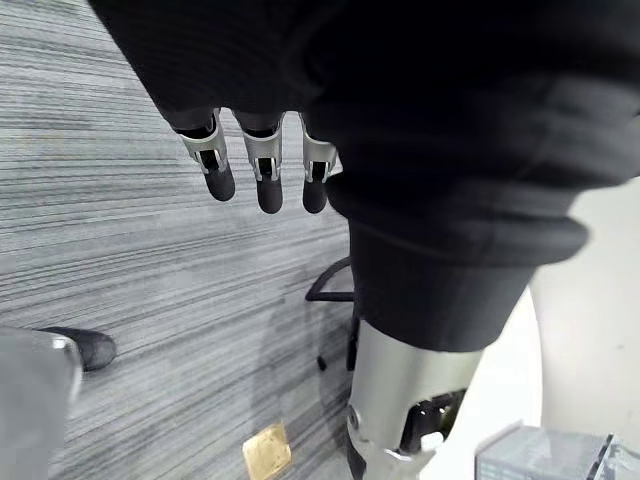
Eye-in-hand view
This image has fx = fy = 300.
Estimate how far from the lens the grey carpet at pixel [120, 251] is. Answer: 0.526 meters.
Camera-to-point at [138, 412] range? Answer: 0.527 meters.
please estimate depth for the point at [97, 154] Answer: 0.515 meters.
